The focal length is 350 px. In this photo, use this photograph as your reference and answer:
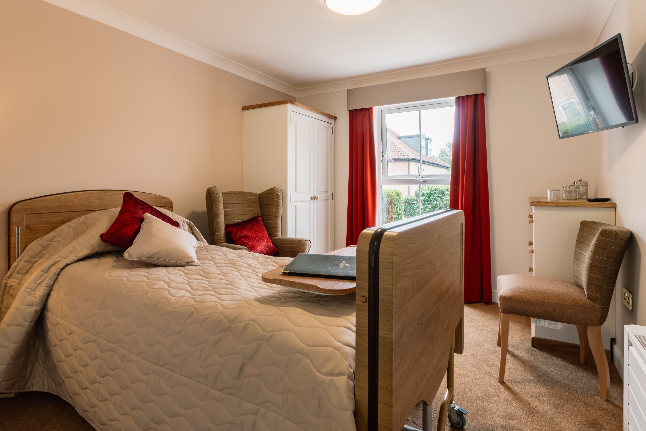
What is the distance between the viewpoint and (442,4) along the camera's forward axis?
8.05 ft

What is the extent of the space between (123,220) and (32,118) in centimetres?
89

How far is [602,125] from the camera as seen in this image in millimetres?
2143

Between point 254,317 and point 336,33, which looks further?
point 336,33

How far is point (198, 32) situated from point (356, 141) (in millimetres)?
2049

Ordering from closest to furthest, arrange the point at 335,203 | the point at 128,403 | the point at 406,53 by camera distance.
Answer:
the point at 128,403 → the point at 406,53 → the point at 335,203

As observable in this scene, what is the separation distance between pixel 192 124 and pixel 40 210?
4.72ft

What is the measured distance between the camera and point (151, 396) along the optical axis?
1282mm

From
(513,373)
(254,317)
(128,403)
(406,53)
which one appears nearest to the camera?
(254,317)

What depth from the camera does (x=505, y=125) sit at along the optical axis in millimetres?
3480

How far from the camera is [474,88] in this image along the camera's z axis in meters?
3.52

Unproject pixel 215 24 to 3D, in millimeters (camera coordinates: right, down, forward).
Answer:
(-824, -1470, 2725)

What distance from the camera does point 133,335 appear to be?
4.46 ft

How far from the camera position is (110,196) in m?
2.52

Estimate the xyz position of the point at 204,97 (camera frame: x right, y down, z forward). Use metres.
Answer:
(-1.11, -1.11, 3.32)

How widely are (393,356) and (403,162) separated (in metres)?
3.54

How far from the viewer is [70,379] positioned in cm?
163

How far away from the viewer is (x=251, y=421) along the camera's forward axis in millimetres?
1017

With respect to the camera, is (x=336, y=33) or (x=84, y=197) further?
(x=336, y=33)

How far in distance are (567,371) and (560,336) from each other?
1.15ft

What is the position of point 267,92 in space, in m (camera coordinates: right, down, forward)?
(-0.64, -1.42, 4.07)

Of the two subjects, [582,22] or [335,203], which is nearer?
[582,22]

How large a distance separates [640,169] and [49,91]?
343 cm
